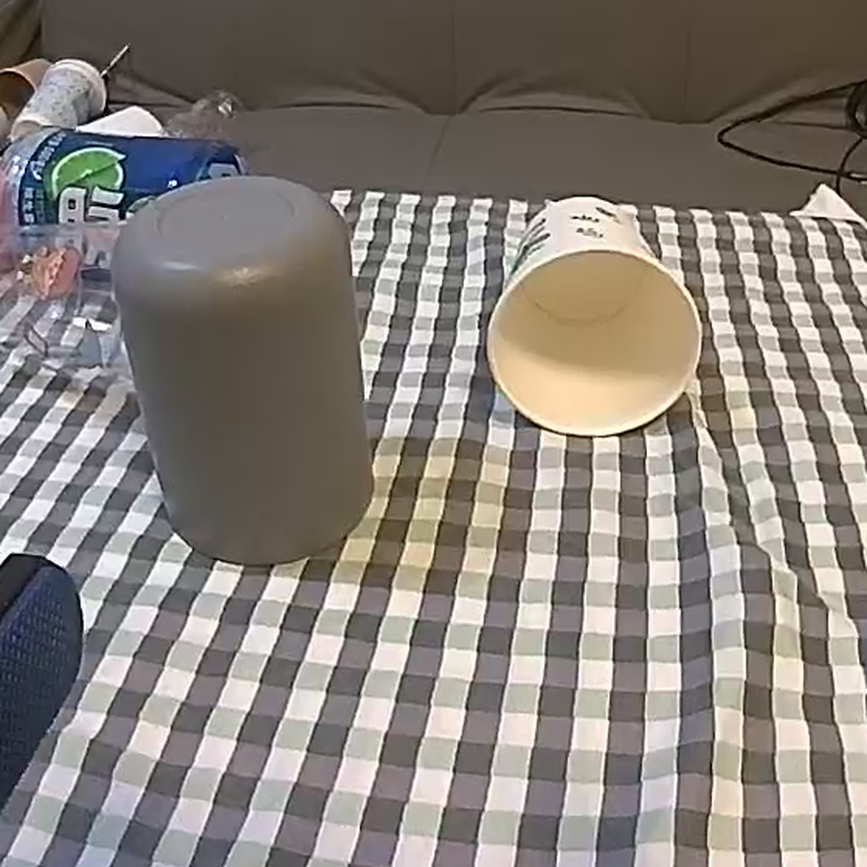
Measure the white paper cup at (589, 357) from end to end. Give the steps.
True size ≈ 7.5 cm
Opposite edges: (560, 433), (638, 231)
Apparent size = √((638 − 560)² + (433 − 231)²) = 217 px
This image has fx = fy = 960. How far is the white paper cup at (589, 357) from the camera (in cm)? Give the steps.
Distance = focal length × true size ÷ apparent size = 960 × 7.5 ÷ 217 = 33.2 cm
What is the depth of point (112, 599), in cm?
25.6
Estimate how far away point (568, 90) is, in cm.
114.2
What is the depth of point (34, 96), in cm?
104.2
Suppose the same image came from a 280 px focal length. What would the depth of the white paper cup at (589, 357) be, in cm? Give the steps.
Distance = focal length × true size ÷ apparent size = 280 × 7.5 ÷ 217 = 9.7 cm
